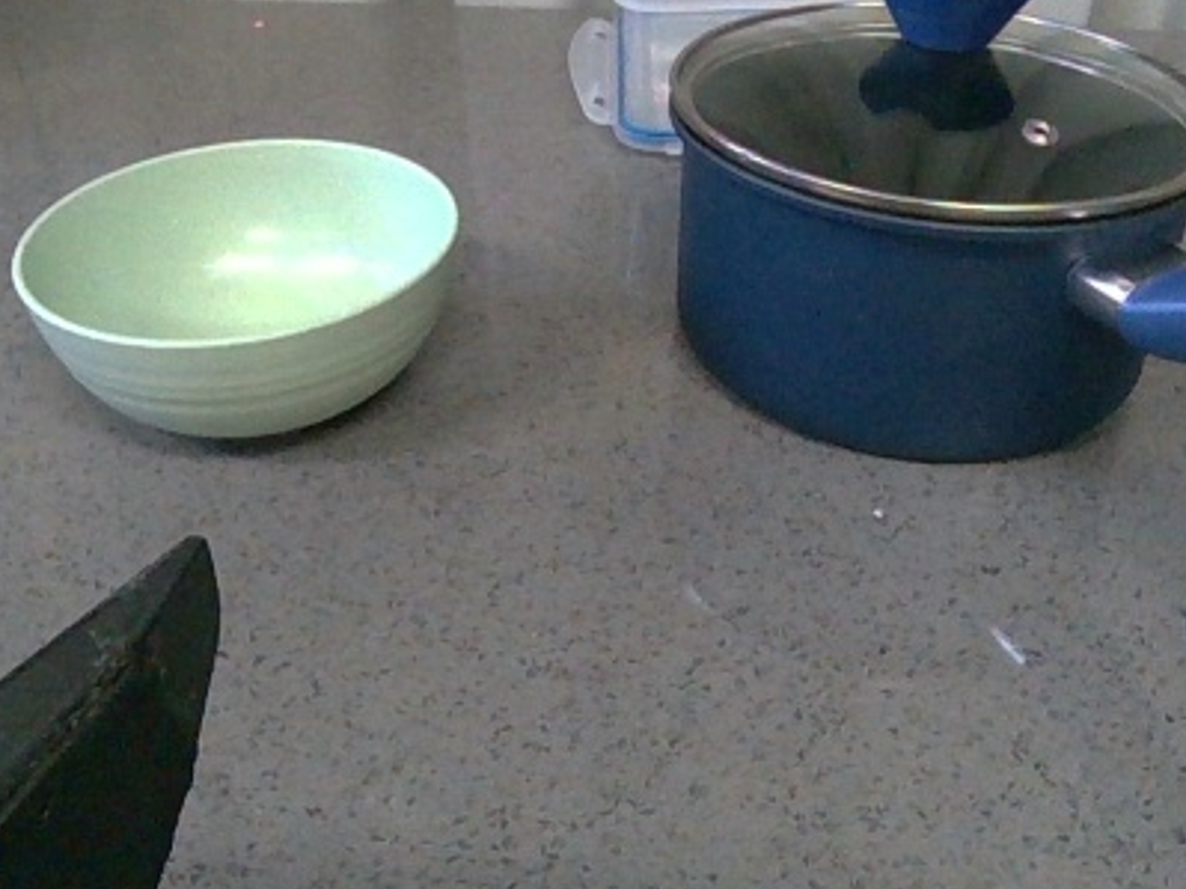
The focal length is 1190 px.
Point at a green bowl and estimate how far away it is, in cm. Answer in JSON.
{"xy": [236, 289], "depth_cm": 41.8}
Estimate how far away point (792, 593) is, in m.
0.310
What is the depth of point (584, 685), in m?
0.284
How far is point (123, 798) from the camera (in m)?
0.083
